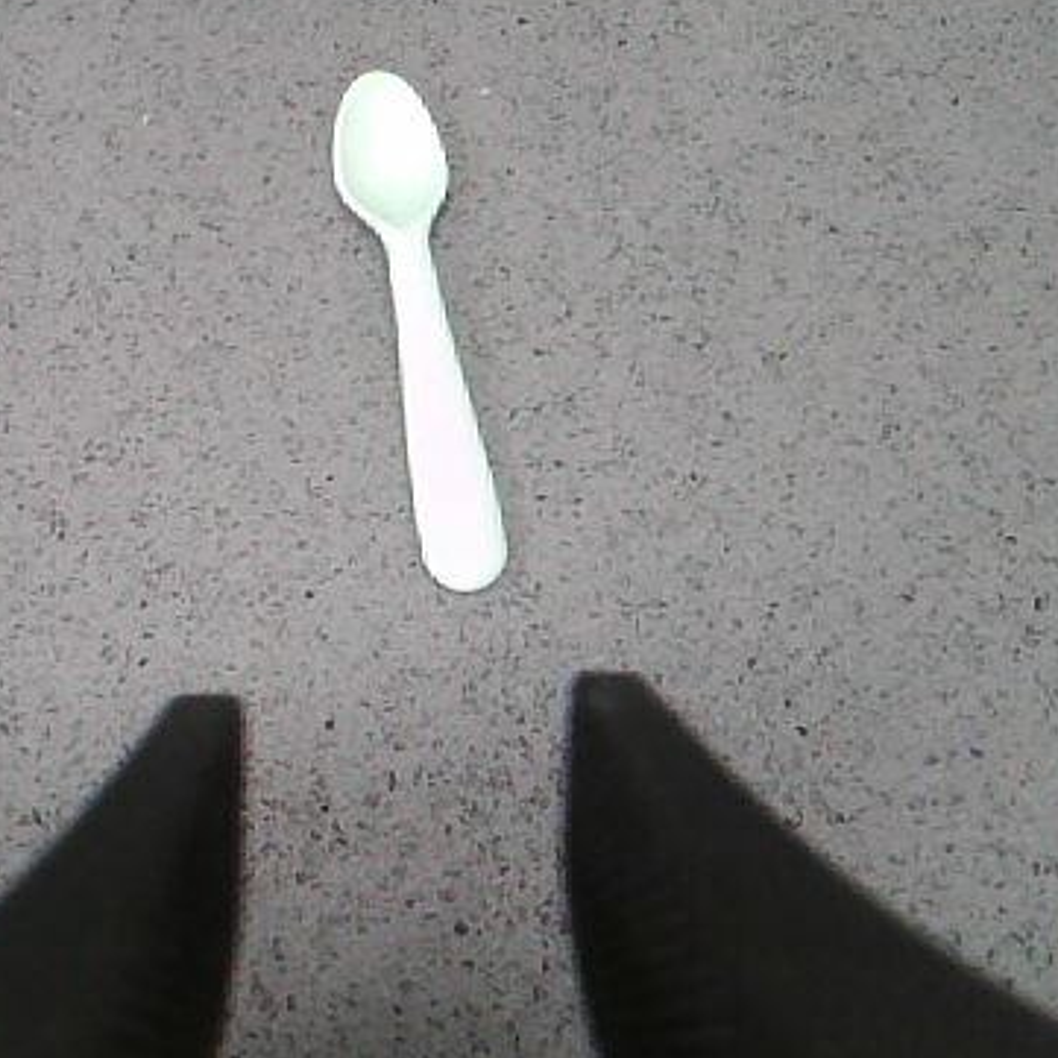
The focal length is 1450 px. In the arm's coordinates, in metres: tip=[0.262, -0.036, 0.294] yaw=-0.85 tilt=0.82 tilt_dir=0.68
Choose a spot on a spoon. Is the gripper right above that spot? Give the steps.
Spoon: at (388, 153)
Going straight down, the gripper lands at: (336, 976)
Error right in the image ≈ 0.011 m
Error up in the image ≈ 0.218 m
Image right, in the arm's axes = (cos(yaw), sin(yaw)) = (cos(-0.85), sin(-0.85)) = (0.660, -0.751)
Image up, in the arm's axes = (-sin(yaw), cos(yaw)) = (0.751, 0.660)
Move = error right × image right + error up × image up = 0.011 × (0.660, -0.751) + 0.218 × (0.751, 0.660) = (0.171, 0.136) m
New position = tip + move = (0.262, -0.036) + (0.171, 0.136) = (0.433, 0.100) m
Distance to move = √(0.171² + 0.136²) = 0.218 m
Lined up (within 0.02 m)? 0.218 ≥ 0.02, so no
